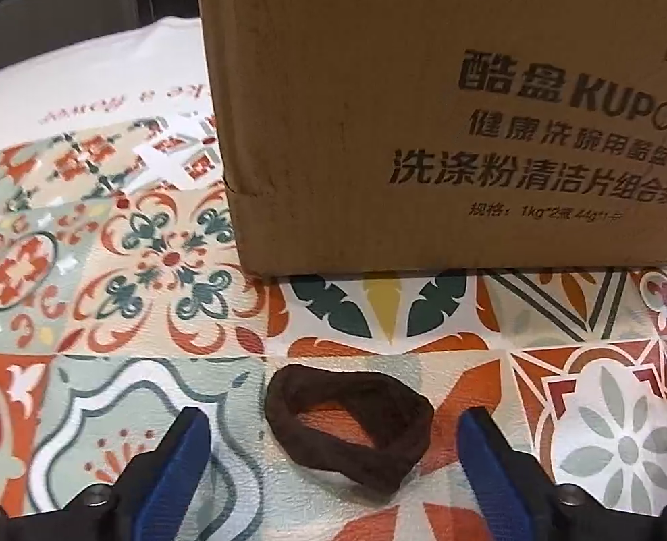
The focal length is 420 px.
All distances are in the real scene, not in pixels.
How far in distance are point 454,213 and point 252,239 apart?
0.07 metres

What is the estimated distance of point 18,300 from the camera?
6.31 inches

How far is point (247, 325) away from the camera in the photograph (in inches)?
6.14

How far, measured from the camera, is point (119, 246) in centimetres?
18.3

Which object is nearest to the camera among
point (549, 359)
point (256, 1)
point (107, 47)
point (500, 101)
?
point (256, 1)

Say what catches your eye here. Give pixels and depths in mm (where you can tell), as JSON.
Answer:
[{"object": "dark brown fabric ring", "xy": [350, 432]}, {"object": "brown cardboard box", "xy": [461, 83], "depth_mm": 103}]

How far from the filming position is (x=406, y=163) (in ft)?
0.41

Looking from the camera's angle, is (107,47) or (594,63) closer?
(594,63)

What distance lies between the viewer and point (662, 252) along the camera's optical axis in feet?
0.55

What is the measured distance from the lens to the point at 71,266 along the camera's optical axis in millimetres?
174

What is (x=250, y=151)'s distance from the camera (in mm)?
117

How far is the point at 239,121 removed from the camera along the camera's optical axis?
0.11 meters

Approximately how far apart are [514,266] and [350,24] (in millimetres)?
124

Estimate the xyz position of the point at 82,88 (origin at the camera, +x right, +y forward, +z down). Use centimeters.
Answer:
(-24.5, 32.6, -18.4)

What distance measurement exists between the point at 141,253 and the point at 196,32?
368mm

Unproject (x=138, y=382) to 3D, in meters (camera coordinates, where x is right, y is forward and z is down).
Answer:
(-0.073, 0.138, 0.040)

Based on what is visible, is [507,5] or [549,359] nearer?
[507,5]

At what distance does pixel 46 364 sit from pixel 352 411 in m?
0.13
